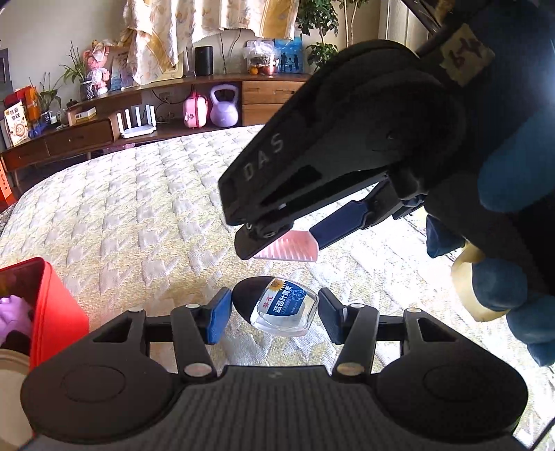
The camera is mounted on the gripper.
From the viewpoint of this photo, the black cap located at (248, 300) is 6 inches away.
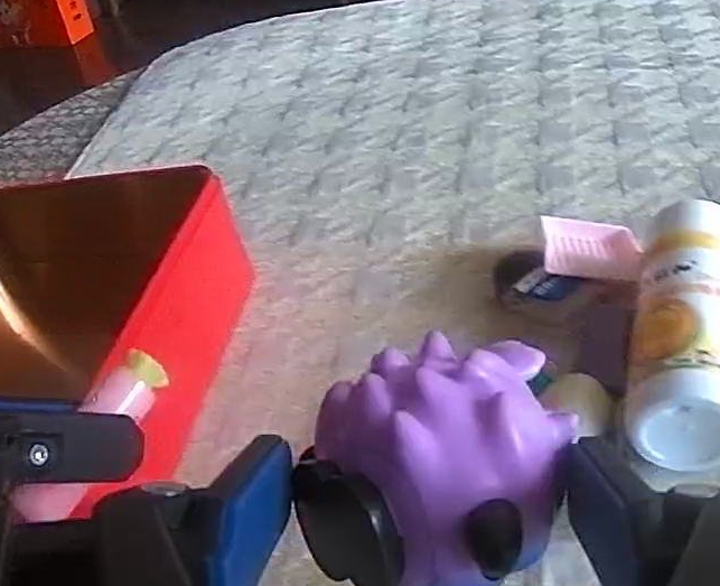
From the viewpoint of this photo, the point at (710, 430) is 10 inches away.
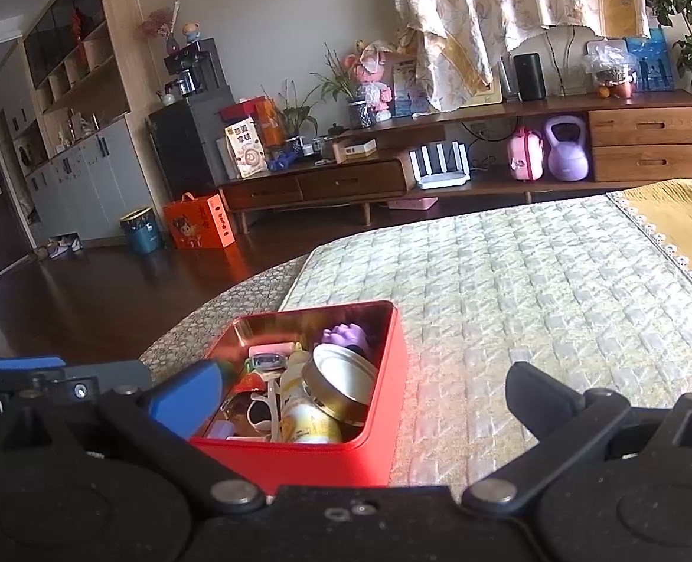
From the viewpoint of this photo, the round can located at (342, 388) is 13 inches away.
